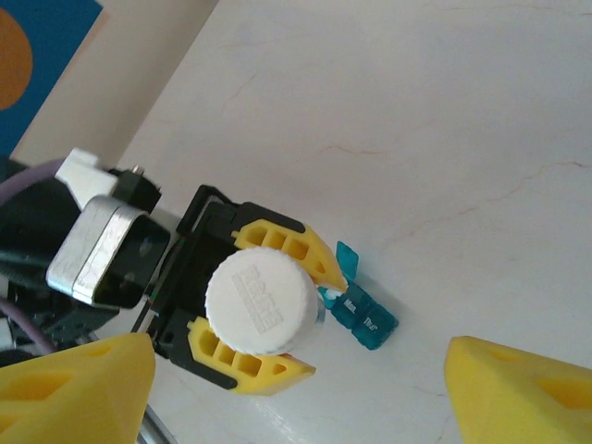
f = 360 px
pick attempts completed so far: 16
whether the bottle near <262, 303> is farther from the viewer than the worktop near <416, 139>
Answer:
no
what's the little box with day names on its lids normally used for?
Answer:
it's for sorting pills by the day of the week.
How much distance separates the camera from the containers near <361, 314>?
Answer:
about 14.1 in
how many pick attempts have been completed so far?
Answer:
16 pick attempts have been completed so far.
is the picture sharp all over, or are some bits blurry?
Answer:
some bits are blurry
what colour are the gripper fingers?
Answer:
yellow
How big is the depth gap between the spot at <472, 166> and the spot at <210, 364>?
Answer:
about 7.9 in
